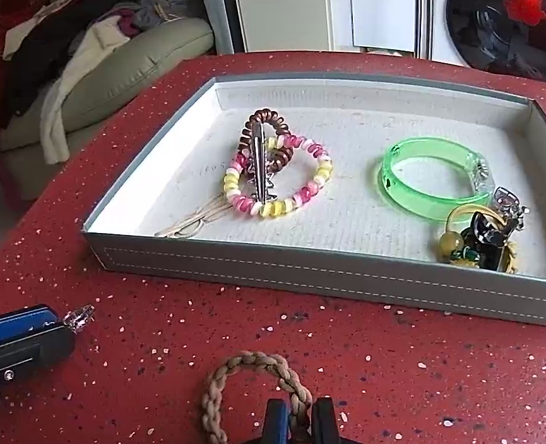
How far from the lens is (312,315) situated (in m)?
0.185

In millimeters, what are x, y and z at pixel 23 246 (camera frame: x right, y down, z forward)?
(-212, 8, 281)

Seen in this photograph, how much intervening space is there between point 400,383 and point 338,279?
0.056 metres

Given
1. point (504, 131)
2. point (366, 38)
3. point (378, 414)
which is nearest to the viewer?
point (378, 414)

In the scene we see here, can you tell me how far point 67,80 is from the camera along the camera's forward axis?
909mm

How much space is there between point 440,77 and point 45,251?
426 mm

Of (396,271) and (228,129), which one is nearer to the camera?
(396,271)

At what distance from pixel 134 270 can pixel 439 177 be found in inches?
8.02

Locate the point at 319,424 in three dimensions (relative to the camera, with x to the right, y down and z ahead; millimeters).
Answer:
(12, 50, 88)

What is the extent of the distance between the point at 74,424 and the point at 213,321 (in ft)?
0.301

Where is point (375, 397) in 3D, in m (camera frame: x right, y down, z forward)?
(0.044, 0.073, 0.148)

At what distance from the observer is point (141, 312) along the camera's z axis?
0.203 metres

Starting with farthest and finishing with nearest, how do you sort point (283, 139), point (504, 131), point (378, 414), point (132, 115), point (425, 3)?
1. point (425, 3)
2. point (132, 115)
3. point (504, 131)
4. point (283, 139)
5. point (378, 414)

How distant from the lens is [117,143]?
1.232ft

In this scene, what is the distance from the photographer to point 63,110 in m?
0.936

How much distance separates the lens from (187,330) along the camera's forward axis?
0.190 metres

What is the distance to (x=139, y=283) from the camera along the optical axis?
0.220 meters

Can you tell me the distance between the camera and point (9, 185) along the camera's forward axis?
44.86 inches

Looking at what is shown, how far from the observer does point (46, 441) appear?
0.500 ft

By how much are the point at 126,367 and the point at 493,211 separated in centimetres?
22.0

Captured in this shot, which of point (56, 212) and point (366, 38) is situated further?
point (366, 38)

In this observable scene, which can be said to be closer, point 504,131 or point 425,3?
point 504,131

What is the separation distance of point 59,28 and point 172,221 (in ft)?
3.545
